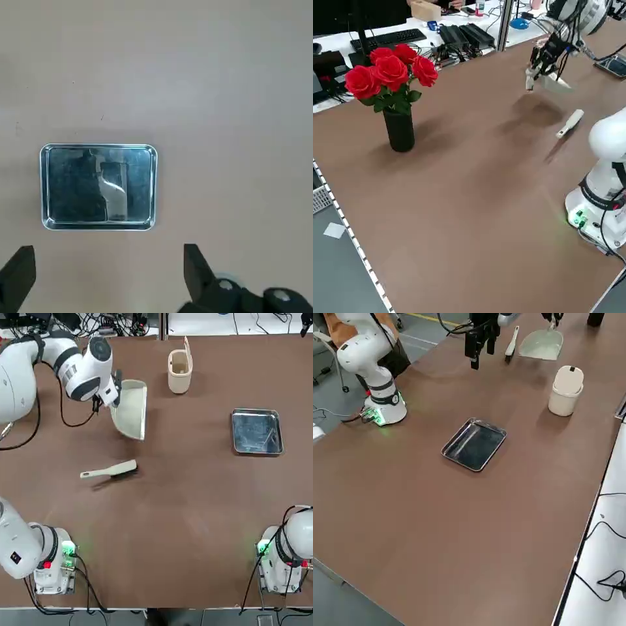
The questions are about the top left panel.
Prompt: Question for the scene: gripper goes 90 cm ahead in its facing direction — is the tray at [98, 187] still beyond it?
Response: no

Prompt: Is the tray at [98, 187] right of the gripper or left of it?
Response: left

